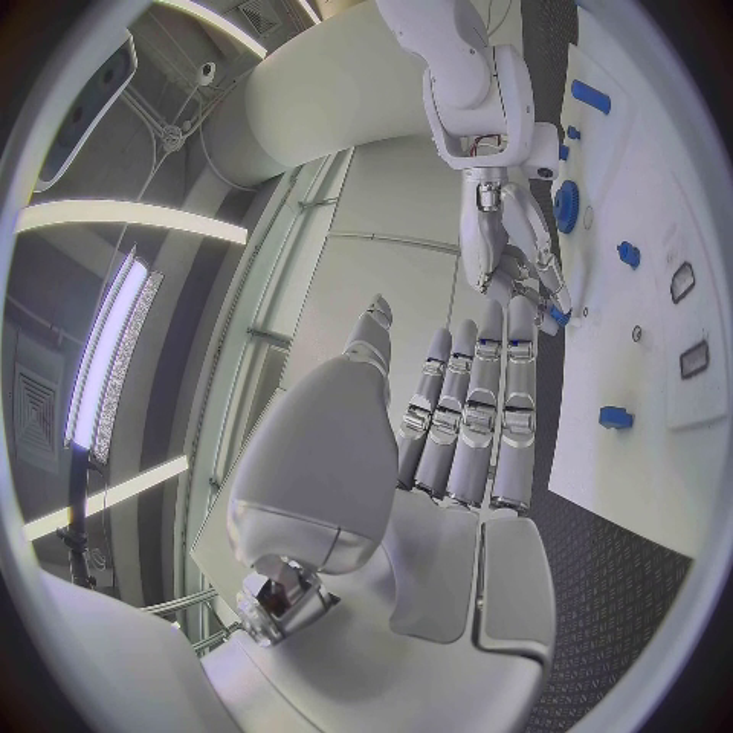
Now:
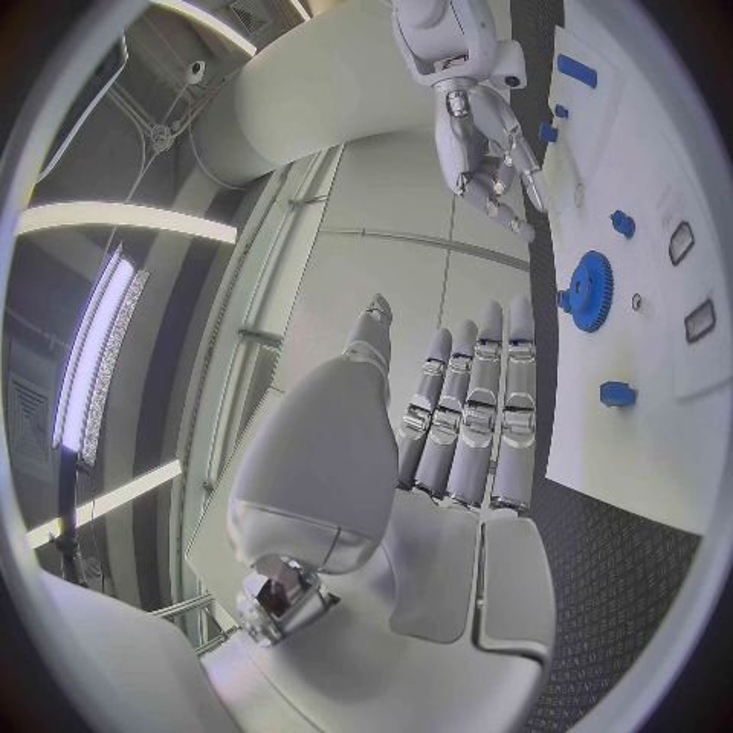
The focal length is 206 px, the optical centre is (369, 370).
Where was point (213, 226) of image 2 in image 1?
[222, 226]
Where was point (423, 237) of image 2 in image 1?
[432, 242]
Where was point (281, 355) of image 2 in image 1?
[290, 355]
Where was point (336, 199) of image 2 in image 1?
[346, 202]
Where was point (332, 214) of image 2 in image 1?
[342, 217]
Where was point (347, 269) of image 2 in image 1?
[356, 272]
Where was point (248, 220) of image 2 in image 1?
[258, 221]
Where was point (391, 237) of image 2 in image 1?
[400, 241]
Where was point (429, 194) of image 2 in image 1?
[438, 199]
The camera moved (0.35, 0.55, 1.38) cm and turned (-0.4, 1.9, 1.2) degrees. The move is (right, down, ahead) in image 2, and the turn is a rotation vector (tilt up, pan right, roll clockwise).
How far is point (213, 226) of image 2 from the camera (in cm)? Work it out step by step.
Same point in image 1: (222, 226)
Lens distortion: too large to triangulate
Depth by eye ≈ 102.5 cm
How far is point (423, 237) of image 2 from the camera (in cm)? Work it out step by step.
Same point in image 1: (432, 242)
Lens distortion: too large to triangulate
Depth by eye ≈ 107.9 cm
